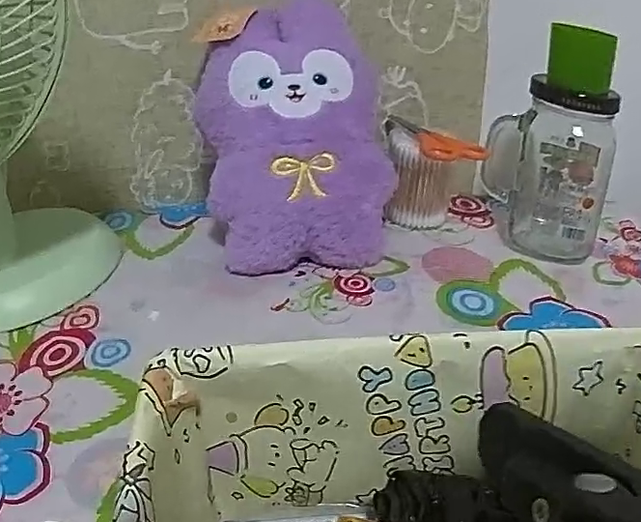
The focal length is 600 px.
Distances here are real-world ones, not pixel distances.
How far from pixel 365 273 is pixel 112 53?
0.940 ft

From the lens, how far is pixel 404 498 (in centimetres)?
19.8

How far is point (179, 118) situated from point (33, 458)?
1.084 feet

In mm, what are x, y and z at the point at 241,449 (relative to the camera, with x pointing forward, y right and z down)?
(206, -29, 68)

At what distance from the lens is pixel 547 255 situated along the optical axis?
45.2cm

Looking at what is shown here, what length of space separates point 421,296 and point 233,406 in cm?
23.2

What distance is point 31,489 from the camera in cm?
25.3

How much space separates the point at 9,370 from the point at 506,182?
16.29 inches

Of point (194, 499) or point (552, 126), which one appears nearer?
point (194, 499)

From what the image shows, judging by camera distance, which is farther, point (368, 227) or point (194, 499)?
point (368, 227)

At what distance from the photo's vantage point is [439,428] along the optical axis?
21.1 cm

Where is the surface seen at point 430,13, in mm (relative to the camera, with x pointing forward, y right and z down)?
(492, 96, -223)

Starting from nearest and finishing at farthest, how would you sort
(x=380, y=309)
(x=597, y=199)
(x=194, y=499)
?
1. (x=194, y=499)
2. (x=380, y=309)
3. (x=597, y=199)

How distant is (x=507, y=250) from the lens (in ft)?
1.53

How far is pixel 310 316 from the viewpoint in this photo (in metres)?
0.38

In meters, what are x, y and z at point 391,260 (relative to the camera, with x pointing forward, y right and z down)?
(0.450, 0.054, -0.001)

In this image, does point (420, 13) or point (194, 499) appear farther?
point (420, 13)

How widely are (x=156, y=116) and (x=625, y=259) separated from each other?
424mm

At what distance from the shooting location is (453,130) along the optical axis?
0.55m

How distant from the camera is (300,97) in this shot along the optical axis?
16.38 inches

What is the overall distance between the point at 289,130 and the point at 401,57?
16.5 centimetres

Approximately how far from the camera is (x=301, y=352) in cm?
19.3

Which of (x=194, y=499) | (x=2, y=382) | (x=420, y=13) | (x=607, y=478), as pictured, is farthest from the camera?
(x=420, y=13)
